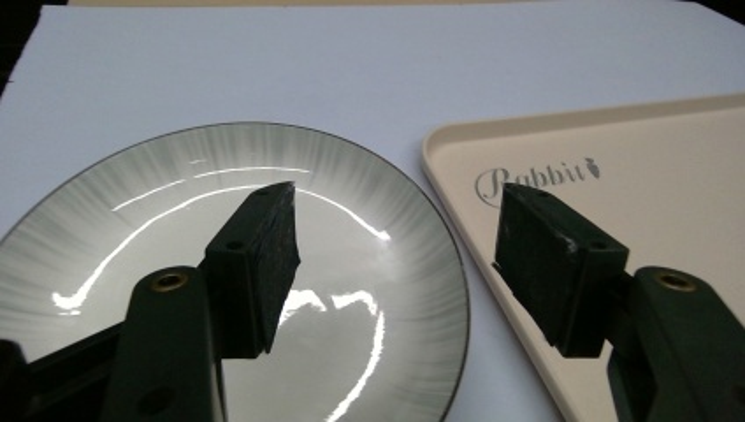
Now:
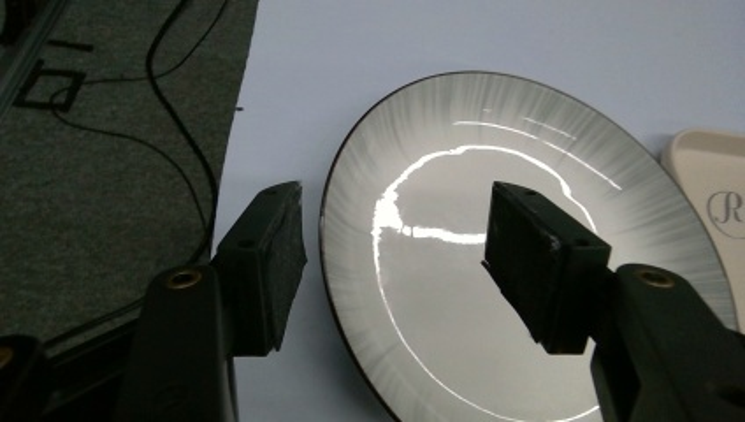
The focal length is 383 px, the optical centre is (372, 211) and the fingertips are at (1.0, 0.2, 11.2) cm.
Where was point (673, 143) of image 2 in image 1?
[424, 145]
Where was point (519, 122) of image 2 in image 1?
[260, 160]
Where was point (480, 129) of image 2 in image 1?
[219, 176]
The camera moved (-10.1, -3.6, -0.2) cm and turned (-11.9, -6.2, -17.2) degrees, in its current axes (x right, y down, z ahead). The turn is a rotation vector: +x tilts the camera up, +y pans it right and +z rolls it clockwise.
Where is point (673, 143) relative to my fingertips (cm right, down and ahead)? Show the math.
Match in image 1: (424, 145)
Lens distortion: small
Without the rotation = (424, 145) rotated by (11.9, 6.2, 17.2) degrees = (502, 84)
Parallax in x = 502 - 673 = -171 px
Pixels from centre = 502 - 372 = 130 px
Depth = (focal length * move right - pixels from centre * move ahead) / parallax = (383 * (-10.1) - 130 * (-0.2)) / (-171) = (-3868.3 - (-26)) / (-171) = -3842.3 / (-171) = 22.5 cm
Right of the camera ~ 17.9 cm
Down from the camera ~ -4.0 cm
From the fingertips = (right, down, depth) - fingertips = (17.9, -4.0, 22.5) - (1.0, 0.2, 11.2) = (16.9, -4.2, 11.3) cm
Between the fingers? no
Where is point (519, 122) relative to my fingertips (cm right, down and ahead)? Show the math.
Match in image 1: (260, 160)
Lens distortion: small
Without the rotation = (260, 160) rotated by (11.9, 6.2, 17.2) degrees = (331, 52)
Parallax in x = 331 - 519 = -188 px
Pixels from centre = 331 - 372 = -41 px
Depth = (focal length * move right - pixels from centre * move ahead) / parallax = (383 * (-10.1) - (-41) * (-0.2)) / (-188) = (-3868.3 - 8.2) / (-188) = -3876.5 / (-188) = 20.6 cm
Right of the camera = (x - centre x) * depth / focal length = (519 - 372) * 20.6 / 383 = 7.9 cm
Down from the camera = (y - centre y) * depth / focal length = (122 - 211) * 20.6 / 383 = -4.8 cm
From the fingertips = (right, down, depth) - fingertips = (7.9, -4.8, 20.6) - (1.0, 0.2, 11.2) = (6.9, -5.0, 9.4) cm
Between the fingers? no
